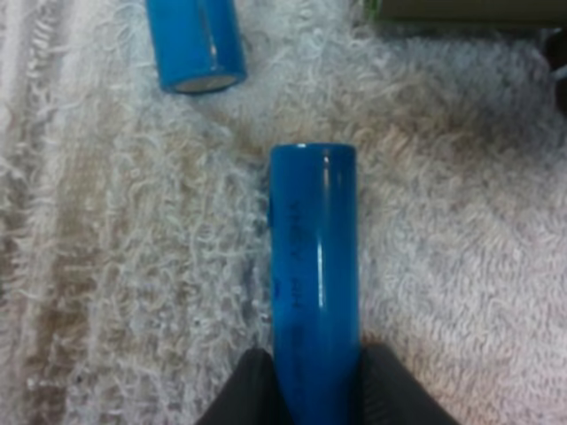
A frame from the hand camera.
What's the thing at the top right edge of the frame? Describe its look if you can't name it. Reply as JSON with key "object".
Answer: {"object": "olive-green item, only partly in view"}
Measure how far the white mat @ column 461, row 265 and the blue cylinder @ column 314, row 284 are from each other.
Answer: roughly 4.6 cm
If you measured from the camera, how much farther would the white mat @ column 461, row 265 be than the spot at pixel column 320, row 326?
Answer: roughly 3.1 cm
From the camera's point of view, which is nearer: the blue cylinder @ column 314, row 284 or the spot at pixel column 531, row 138?
Answer: the blue cylinder @ column 314, row 284
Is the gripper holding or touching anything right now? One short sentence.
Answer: The dark fingers are on either side of a blue cylindrical battery and look to be gripping its lower end.
What depth does the camera see the spot at pixel column 508, row 389 at?
Answer: roughly 12.2 cm
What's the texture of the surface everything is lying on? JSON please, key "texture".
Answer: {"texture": "fuzzy, looped terry-cloth pile"}
